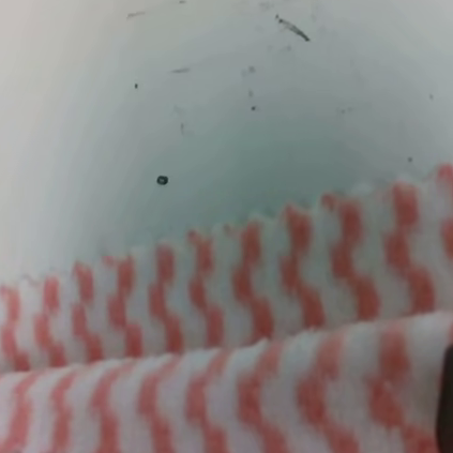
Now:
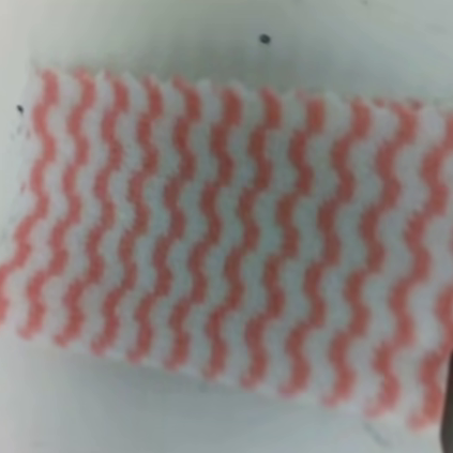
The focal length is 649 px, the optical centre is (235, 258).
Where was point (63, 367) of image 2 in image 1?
out of view
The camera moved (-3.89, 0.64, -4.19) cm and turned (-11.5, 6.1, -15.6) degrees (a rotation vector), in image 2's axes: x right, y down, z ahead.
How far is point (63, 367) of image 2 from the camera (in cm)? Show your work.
In image 1: out of view, so can't triangulate
Estimated depth ~ 26.4 cm
